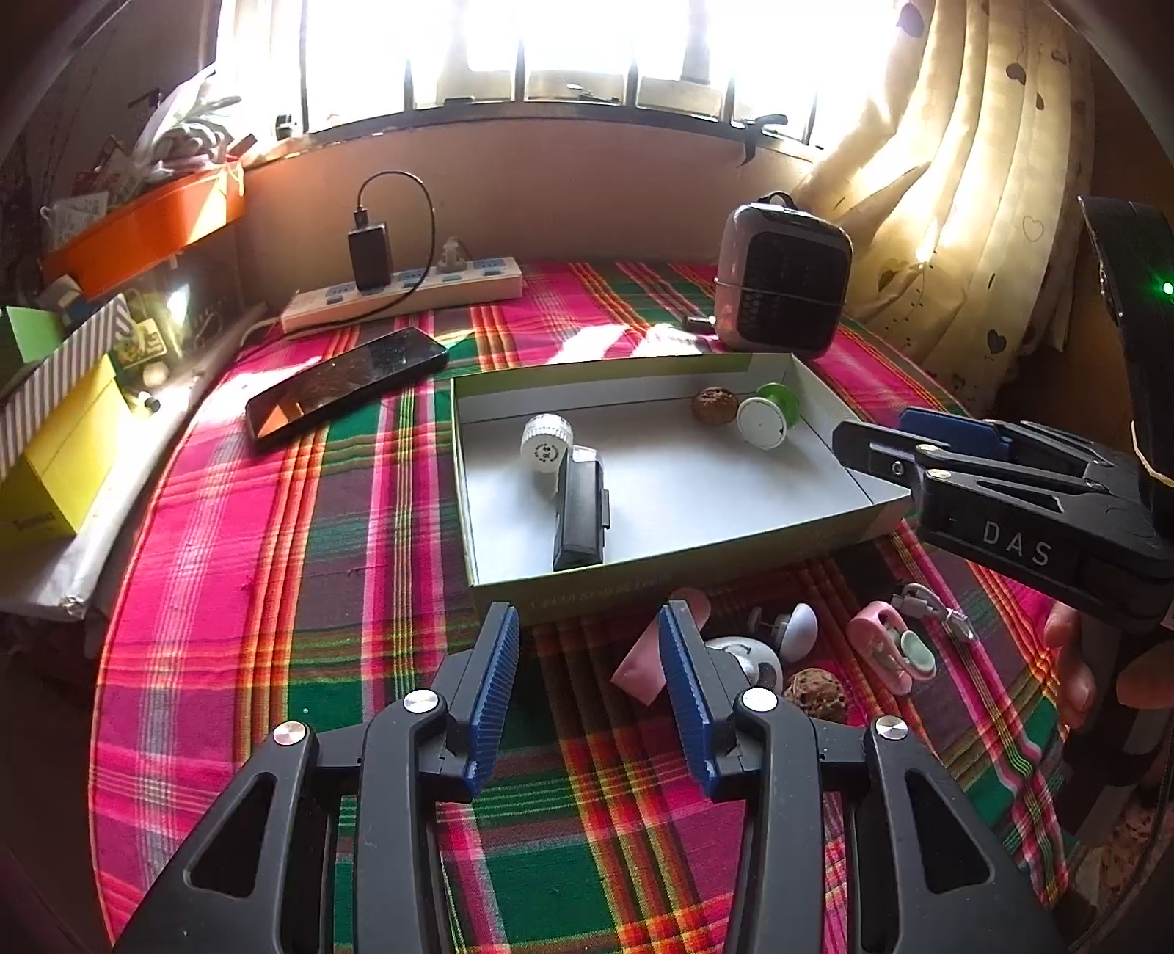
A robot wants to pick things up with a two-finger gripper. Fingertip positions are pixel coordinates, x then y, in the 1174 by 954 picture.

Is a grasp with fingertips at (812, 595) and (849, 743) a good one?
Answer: No

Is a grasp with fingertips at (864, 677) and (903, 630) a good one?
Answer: Yes

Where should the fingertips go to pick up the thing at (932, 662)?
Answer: [[862, 587], [912, 718]]

